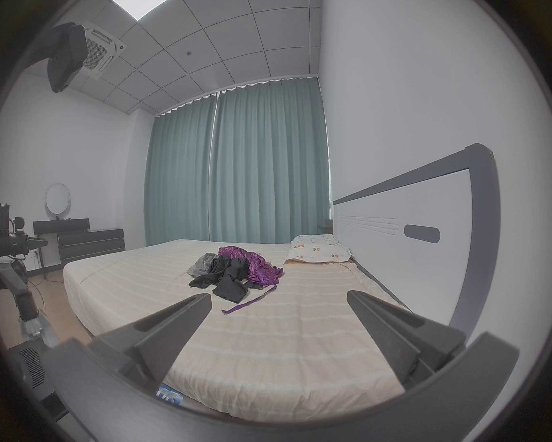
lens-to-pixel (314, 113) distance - 1.79 m
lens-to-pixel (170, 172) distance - 2.20 m
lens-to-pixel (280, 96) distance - 1.86 m
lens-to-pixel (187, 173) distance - 2.14 m
